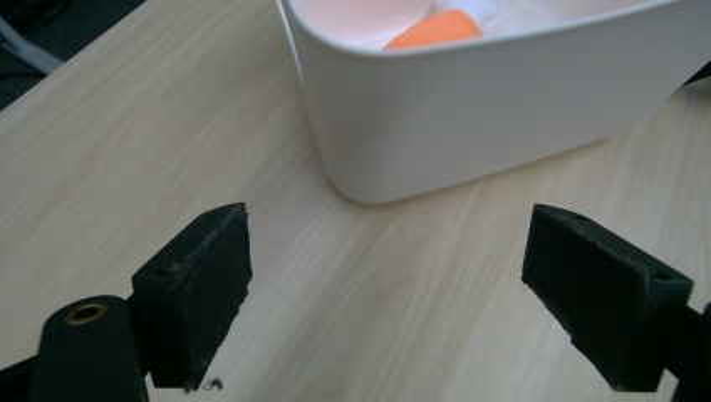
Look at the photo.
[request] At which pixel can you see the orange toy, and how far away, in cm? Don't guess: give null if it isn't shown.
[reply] x=436, y=29, 26.6 cm
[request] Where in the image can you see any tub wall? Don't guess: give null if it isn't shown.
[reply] x=502, y=109
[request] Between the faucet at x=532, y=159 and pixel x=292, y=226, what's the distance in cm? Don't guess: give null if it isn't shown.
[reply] null
